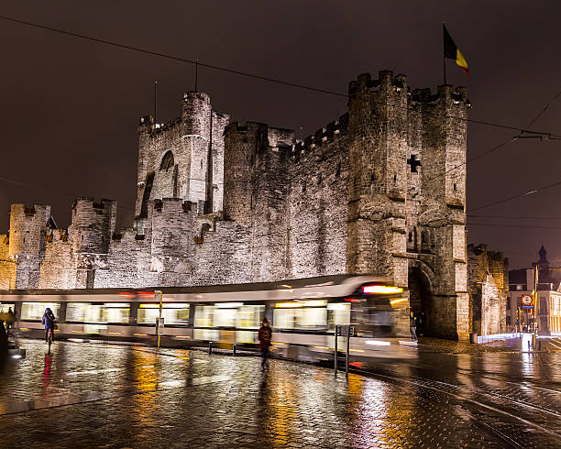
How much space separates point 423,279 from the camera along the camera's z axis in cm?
2347

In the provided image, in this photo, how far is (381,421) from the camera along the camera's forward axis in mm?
5891

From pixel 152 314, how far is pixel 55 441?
42.2 feet

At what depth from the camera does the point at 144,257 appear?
2758 centimetres

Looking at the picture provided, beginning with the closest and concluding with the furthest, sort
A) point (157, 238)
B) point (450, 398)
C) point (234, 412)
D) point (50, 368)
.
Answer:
point (234, 412) < point (450, 398) < point (50, 368) < point (157, 238)

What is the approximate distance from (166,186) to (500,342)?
2337 centimetres

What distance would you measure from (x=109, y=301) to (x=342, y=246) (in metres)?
9.25

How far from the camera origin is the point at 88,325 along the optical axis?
18.8 metres

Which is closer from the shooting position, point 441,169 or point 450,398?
point 450,398

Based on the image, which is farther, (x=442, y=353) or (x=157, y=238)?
(x=157, y=238)

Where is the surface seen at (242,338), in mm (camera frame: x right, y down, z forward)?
(-952, 2855, 14914)

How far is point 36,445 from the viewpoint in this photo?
4594 mm

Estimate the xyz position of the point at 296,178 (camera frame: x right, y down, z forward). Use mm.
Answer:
(755, -2178, 28047)

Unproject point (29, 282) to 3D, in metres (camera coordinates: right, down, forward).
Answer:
(-12.92, 3.00, 30.73)

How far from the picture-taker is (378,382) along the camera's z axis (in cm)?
945

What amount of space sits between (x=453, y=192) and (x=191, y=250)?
12.0m

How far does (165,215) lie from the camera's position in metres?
27.2

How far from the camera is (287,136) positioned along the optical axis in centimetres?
3175

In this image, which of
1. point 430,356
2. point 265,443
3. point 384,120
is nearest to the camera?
point 265,443

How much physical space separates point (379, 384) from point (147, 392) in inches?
142

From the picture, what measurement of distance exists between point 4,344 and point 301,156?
71.1 ft

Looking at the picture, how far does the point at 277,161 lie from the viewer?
28.9m

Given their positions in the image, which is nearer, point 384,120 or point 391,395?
point 391,395
